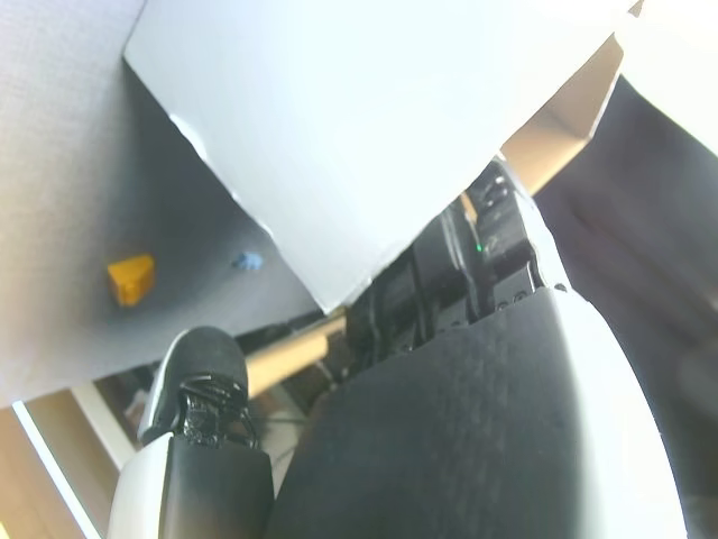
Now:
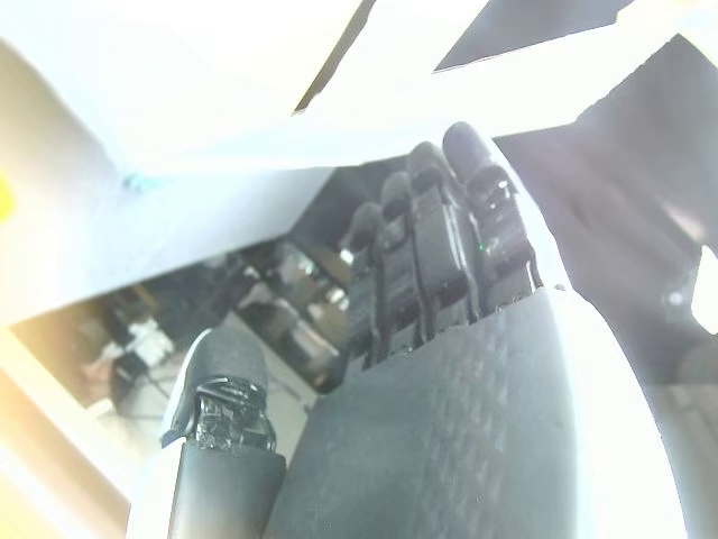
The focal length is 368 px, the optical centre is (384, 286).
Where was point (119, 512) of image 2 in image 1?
out of view
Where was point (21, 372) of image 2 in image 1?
[94, 413]
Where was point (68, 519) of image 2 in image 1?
out of view
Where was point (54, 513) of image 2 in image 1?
out of view
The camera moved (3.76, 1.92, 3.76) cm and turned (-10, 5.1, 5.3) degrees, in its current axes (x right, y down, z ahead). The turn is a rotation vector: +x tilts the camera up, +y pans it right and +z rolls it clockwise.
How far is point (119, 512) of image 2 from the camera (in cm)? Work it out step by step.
In image 1: out of view, so can't triangulate
Depth by eye ~ 48.4 cm
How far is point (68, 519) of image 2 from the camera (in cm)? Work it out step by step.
In image 1: out of view, so can't triangulate
Depth by eye ~ 44.5 cm
